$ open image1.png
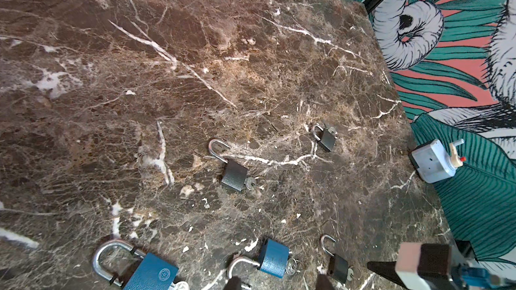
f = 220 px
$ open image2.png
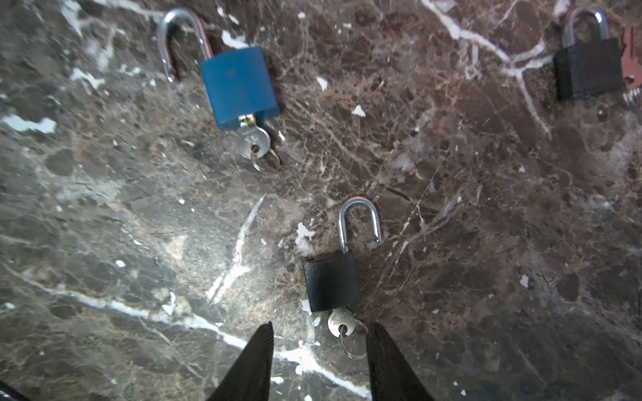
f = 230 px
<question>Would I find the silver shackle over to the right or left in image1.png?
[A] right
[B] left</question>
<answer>B</answer>
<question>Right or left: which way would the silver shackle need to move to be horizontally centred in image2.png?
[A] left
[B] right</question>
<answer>A</answer>
